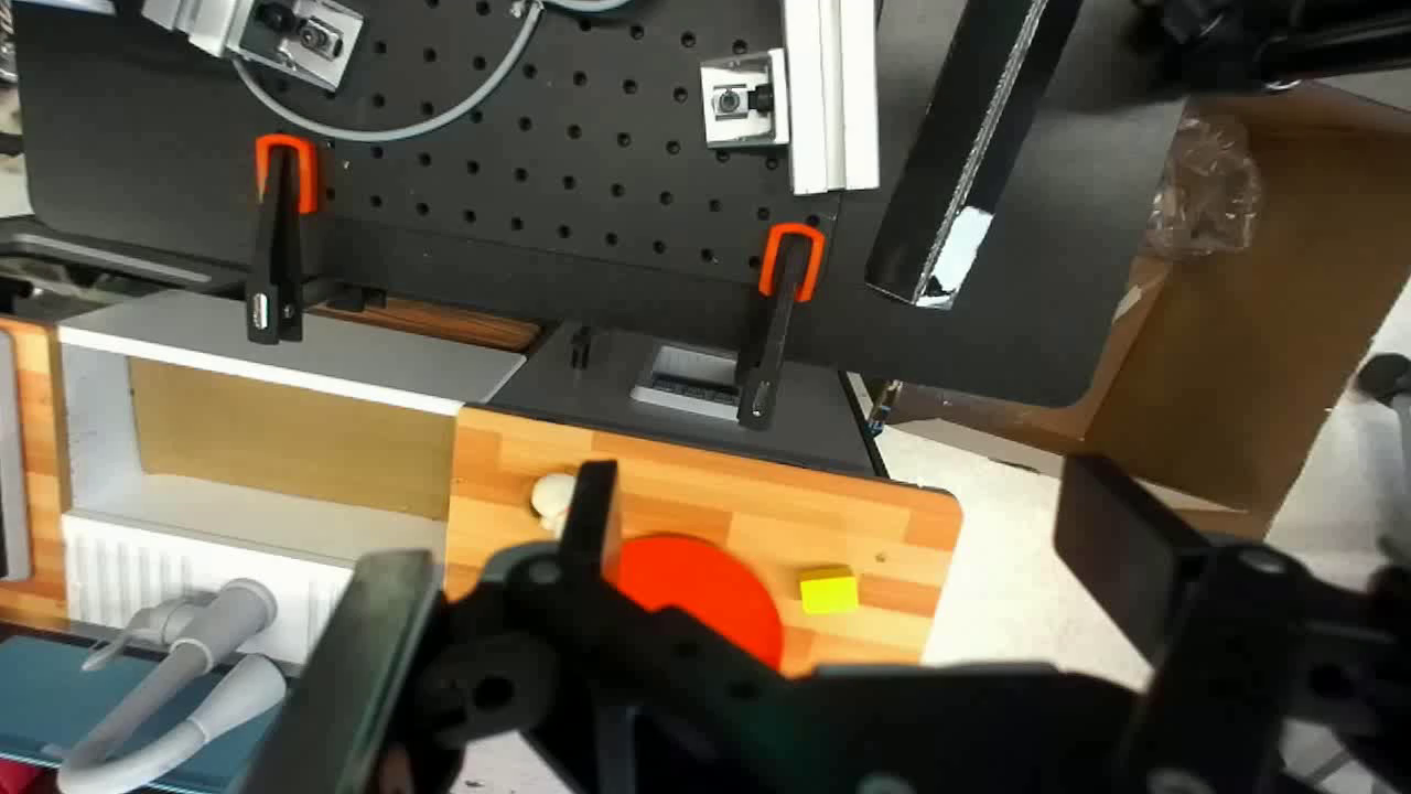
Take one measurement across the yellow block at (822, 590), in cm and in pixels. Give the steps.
Actual span ≈ 4.4 cm
Endpoints: (800, 593), (857, 587)
Span in the image = √((857 − 800)² + (593 − 587)²) = 57 px
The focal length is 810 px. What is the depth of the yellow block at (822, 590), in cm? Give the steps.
Depth = focal length × actual span / span in the image = 810 × 4.4 / 57 = 62.5 cm
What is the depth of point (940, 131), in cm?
39.4
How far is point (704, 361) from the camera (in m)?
0.830
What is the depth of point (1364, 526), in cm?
118.4
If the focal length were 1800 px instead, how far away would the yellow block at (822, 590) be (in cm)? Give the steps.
Depth = focal length × actual span / span in the image = 1800 × 4.4 / 57 = 138.9 cm
